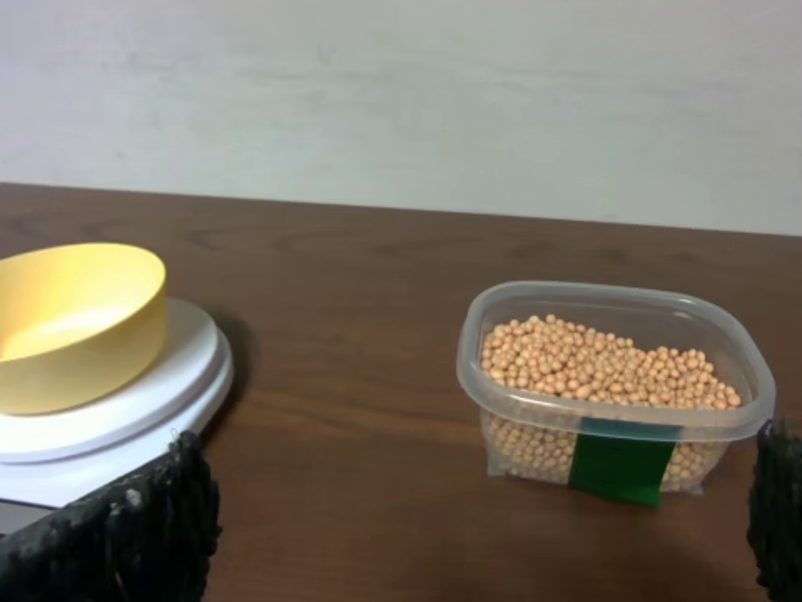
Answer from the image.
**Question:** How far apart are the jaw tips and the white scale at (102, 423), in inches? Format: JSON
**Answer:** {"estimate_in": 10.3}

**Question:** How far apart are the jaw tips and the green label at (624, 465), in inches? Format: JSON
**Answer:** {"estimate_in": 7.8}

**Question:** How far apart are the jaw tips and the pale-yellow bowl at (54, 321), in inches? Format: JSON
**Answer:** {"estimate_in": 13.6}

